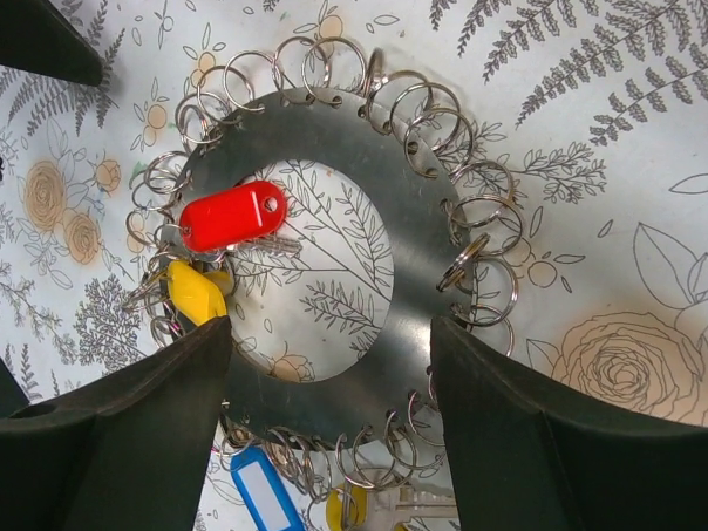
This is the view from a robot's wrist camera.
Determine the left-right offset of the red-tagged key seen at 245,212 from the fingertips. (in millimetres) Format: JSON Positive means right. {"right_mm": -34}
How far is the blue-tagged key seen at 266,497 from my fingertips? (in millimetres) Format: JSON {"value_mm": 95}
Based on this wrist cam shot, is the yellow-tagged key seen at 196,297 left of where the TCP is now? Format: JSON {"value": true}
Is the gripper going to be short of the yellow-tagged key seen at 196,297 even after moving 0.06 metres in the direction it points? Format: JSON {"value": false}
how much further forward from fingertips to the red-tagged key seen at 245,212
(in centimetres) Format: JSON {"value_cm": 5.3}
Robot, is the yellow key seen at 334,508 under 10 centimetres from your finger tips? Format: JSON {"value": true}
